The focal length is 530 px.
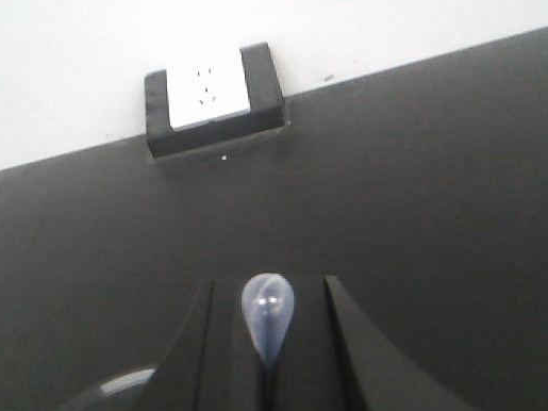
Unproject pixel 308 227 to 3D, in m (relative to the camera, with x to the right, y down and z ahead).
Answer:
(0.025, 0.016, 0.381)

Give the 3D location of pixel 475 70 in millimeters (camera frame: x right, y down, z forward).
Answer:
(206, -139, 535)

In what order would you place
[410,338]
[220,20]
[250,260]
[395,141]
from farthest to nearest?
[220,20] → [395,141] → [250,260] → [410,338]

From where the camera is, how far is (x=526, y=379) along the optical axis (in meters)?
0.234

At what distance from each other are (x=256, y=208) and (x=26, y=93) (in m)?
0.364

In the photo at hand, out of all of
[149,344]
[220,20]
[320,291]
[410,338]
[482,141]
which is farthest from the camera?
[220,20]

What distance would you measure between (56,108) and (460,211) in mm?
489

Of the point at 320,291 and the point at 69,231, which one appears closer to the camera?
the point at 320,291

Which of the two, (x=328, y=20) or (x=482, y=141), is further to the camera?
(x=328, y=20)

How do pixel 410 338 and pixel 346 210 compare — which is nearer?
pixel 410 338

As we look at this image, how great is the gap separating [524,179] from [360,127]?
6.86 inches

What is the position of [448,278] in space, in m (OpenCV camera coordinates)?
(0.098, 0.041, 0.299)

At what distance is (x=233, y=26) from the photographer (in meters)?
0.577

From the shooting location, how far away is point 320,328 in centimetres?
9.9

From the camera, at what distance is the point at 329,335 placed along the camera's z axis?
3.82 inches

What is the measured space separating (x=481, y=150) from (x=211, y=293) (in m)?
0.347

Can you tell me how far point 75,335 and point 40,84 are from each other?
373 mm

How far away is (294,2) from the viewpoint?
0.566 metres

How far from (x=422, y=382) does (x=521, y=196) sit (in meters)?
0.302

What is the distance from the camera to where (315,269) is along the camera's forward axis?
33.8 cm

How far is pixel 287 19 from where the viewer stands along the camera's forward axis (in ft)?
1.887

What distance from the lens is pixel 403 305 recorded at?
0.953 feet

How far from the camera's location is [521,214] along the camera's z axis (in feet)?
1.078
